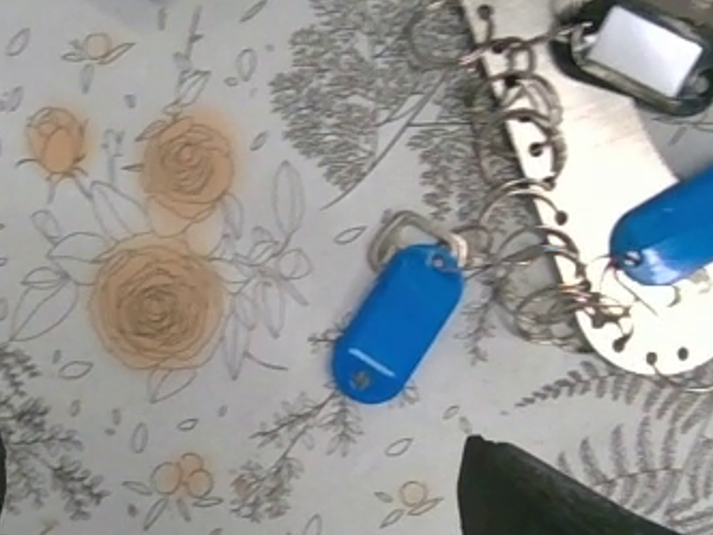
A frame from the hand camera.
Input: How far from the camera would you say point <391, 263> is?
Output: 26.3 centimeters
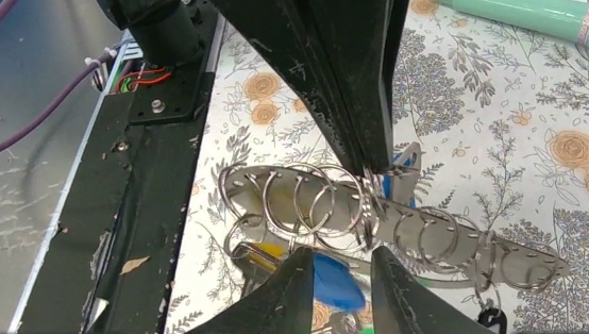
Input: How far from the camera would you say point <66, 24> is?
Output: 64.2 centimeters
